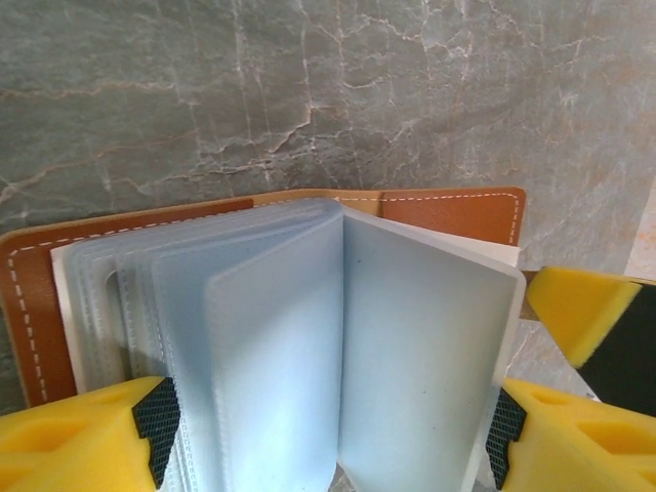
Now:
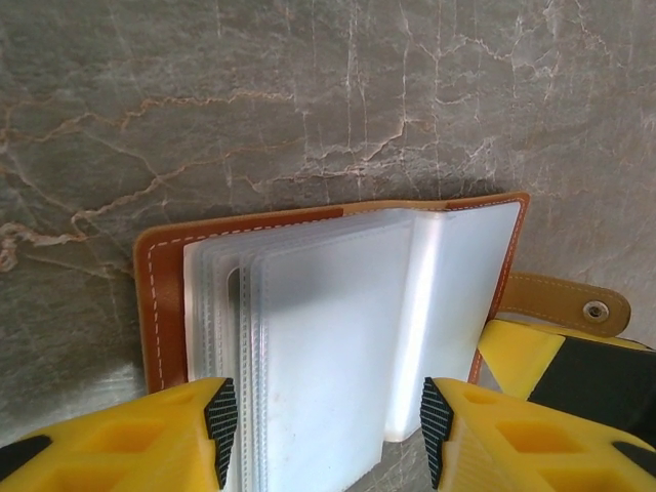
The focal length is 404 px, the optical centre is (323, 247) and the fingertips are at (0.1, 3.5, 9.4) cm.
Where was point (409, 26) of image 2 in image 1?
[303, 5]
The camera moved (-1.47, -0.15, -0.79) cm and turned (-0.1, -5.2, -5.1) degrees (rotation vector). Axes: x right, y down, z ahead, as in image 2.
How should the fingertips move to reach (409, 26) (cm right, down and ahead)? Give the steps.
Same point in image 1: (303, 5)
Lens distortion: small
Corrected for the turn = (303, 5) rotated by (0.1, 5.2, 5.1) degrees = (361, 4)
Disparity in x = 361 - 409 = -48 px
Pixels from centre = 361 - 323 = 38 px
Depth = (focal length * move right - pixels from centre * move ahead) / disparity = (404 * (-1.47) - 38 * (-0.79)) / (-48) = (-593.88 - (-30.02)) / (-48) = -563.86 / (-48) = 11.7 cm
Right of the camera = (x - centre x) * depth / focal length = (409 - 323) * 11.7 / 404 = 2.5 cm
Down from the camera = (y - centre y) * depth / focal length = (26 - 247) * 11.7 / 404 = -6.4 cm
Offset = (right, down, depth) - fingertips = (2.5, -6.4, 11.7) - (0.1, 3.5, 9.4) = (2.4, -9.9, 2.3) cm
If I closed now, would that point be between the fingertips? no
